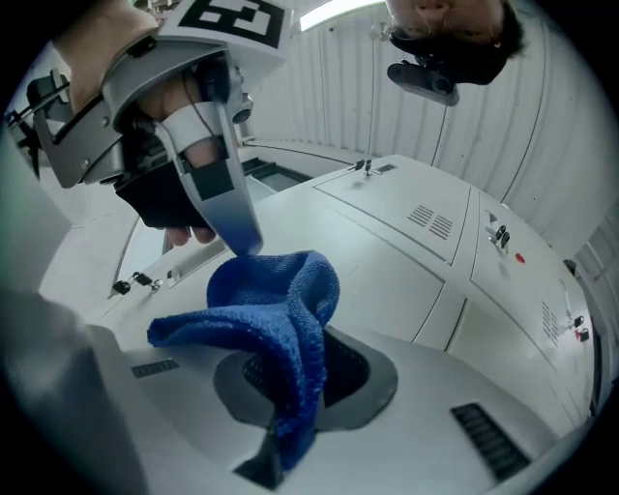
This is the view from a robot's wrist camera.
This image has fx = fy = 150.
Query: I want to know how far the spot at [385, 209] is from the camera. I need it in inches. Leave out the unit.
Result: 8.3
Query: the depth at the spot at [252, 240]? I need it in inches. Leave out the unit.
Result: 3.9
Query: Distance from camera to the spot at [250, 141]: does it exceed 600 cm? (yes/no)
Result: No
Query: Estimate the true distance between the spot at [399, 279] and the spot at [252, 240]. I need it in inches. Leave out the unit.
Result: 5.5
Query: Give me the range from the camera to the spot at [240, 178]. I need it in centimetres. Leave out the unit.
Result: 6.9
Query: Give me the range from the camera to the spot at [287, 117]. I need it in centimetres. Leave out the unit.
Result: 200.0
